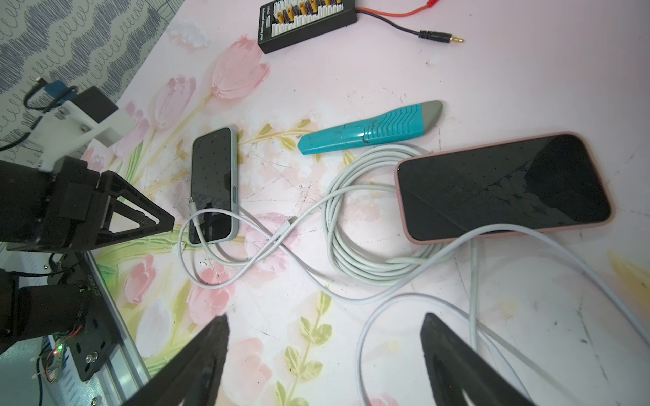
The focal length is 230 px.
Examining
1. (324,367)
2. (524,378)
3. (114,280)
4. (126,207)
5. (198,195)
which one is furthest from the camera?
(114,280)

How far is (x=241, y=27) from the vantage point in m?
0.379

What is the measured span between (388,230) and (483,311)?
98 mm

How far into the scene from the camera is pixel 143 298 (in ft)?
1.040

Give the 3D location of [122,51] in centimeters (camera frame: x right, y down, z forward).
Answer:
(-41.6, -28.4, 47.2)

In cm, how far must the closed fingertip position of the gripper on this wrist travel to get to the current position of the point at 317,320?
15.3

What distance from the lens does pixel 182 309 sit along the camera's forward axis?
0.291m

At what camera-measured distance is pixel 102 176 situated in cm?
20.4

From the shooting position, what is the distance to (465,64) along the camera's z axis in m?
0.240

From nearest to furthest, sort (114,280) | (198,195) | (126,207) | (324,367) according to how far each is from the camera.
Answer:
(324,367) < (126,207) < (198,195) < (114,280)

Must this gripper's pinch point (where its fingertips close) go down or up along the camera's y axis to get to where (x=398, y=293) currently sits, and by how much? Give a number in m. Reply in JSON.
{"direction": "down", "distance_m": 0.033}

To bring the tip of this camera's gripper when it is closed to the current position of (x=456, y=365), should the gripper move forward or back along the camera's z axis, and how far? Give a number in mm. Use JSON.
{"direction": "back", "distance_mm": 24}

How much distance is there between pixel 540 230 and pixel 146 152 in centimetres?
52.8

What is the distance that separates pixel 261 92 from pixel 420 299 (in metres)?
0.314

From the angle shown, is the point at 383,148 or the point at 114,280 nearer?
the point at 383,148

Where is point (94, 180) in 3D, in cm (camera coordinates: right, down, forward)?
(-19.8, -1.4, 19.7)

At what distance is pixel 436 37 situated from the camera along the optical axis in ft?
0.826

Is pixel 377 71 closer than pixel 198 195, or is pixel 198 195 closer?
pixel 377 71

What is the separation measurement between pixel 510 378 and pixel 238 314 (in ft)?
0.844

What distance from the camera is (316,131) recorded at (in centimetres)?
28.4

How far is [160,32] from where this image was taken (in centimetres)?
50.2

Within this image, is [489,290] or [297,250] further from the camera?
[297,250]

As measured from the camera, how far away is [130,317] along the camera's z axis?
0.318 meters

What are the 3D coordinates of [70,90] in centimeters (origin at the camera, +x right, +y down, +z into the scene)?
(-23.4, -9.3, 21.1)

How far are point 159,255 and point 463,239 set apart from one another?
14.81 inches

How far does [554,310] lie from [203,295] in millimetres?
348

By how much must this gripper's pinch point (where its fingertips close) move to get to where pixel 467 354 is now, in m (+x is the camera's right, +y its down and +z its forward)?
(0.045, -0.005, -0.024)
